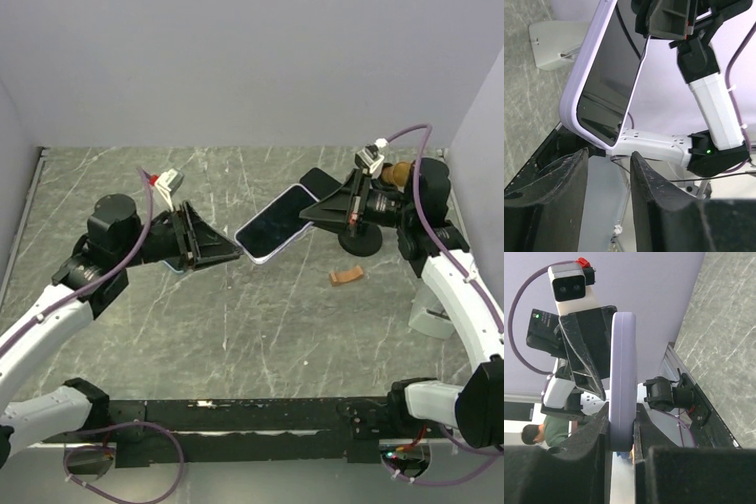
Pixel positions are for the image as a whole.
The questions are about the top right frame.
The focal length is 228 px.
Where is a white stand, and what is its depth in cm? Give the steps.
Location: (553, 45)
Edges: (558, 20), (565, 65)
Span in the image = sqrt((565 - 558)^2 + (65 - 20)^2) = 46 px
Physical span: about 10.5 cm
Distance = focal length * physical span / span in the image = 228 * 10.5 / 46 = 52.0 cm
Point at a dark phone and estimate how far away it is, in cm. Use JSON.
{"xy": [608, 84], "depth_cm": 15.3}
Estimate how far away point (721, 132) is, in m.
0.436
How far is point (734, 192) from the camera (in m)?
1.188
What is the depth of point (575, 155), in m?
0.129
